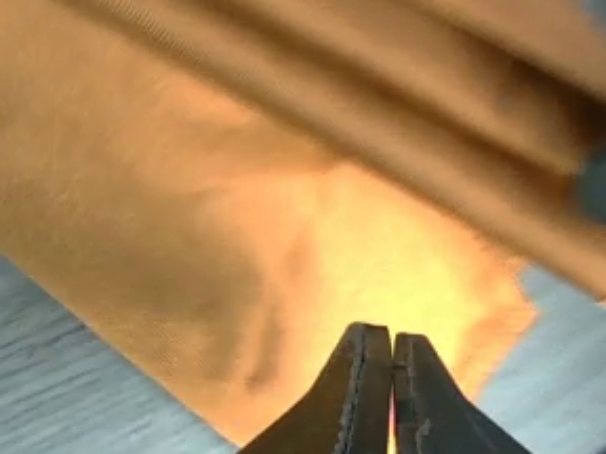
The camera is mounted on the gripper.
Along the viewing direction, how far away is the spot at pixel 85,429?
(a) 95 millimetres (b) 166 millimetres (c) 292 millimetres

(b)

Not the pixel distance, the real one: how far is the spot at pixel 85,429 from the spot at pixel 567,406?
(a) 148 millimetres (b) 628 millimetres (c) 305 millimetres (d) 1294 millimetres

(a)

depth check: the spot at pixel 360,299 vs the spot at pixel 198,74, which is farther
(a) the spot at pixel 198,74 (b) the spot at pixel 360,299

(b)

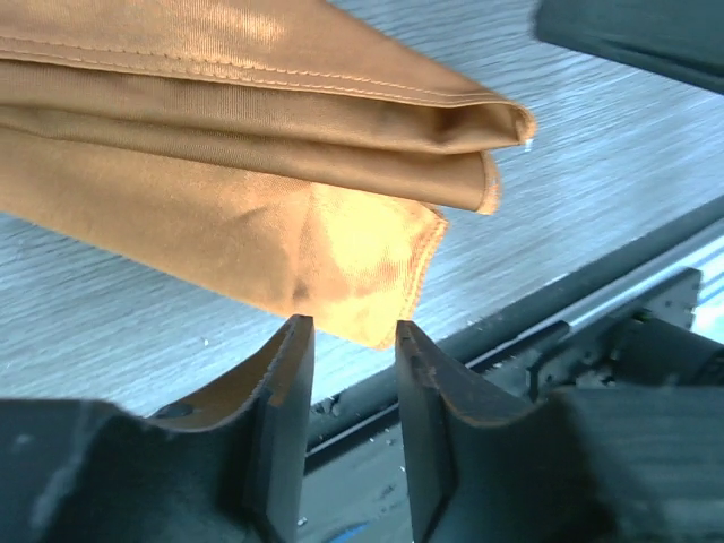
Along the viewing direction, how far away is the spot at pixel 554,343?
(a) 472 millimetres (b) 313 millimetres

(b)

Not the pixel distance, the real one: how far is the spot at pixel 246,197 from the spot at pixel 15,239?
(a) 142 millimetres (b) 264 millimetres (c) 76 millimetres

(c)

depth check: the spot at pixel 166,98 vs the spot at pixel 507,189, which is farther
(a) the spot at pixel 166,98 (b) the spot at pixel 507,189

(b)

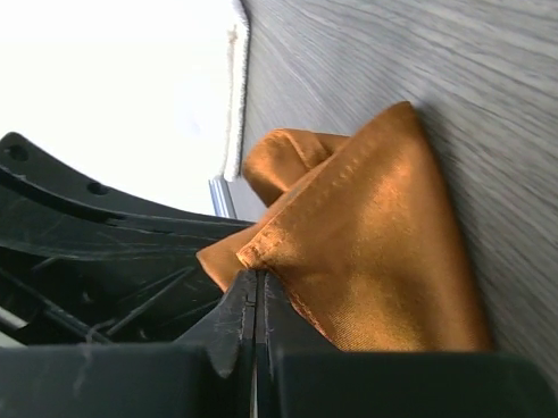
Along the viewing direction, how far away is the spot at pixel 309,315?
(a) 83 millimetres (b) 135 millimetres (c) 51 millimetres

(b)

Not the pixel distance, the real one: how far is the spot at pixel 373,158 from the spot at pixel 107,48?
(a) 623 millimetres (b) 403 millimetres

(a)

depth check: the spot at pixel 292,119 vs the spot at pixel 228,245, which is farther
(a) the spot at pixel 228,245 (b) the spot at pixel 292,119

(b)

